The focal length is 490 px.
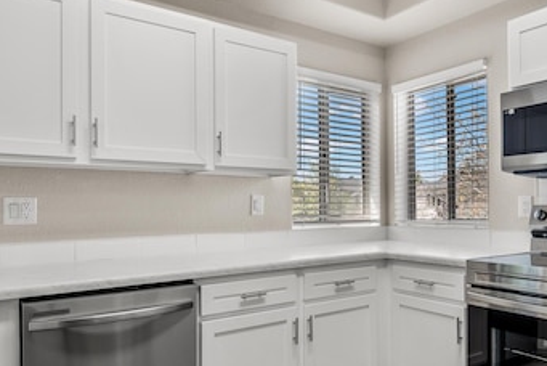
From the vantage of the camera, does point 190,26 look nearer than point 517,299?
No

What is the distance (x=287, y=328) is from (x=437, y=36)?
88.6 inches

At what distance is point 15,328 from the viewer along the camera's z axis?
1860mm

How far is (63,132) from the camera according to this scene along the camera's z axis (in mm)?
2280

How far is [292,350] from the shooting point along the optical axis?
8.06 feet

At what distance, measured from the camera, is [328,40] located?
3.55 metres

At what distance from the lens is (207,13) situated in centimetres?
305

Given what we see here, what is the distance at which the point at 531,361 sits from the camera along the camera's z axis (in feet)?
6.48

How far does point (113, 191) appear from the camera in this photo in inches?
106

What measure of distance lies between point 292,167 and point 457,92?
4.22 feet

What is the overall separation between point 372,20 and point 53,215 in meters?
2.25

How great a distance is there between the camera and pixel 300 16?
3.28m

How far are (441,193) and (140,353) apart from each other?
7.39 ft

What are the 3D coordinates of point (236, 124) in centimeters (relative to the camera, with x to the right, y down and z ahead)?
(-19, -31, 273)

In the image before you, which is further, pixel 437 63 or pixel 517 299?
pixel 437 63

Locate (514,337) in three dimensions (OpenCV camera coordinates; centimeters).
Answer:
(106, 68, 205)

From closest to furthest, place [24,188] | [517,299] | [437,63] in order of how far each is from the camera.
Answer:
[517,299]
[24,188]
[437,63]

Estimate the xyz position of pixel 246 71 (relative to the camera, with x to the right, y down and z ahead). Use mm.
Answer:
(-137, -609, 2776)

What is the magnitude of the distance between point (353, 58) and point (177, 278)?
2281 mm

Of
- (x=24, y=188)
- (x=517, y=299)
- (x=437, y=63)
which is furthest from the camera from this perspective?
(x=437, y=63)

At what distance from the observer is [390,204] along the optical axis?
3752 millimetres

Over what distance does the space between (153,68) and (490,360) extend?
6.89 feet

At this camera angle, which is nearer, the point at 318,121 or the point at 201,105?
the point at 201,105
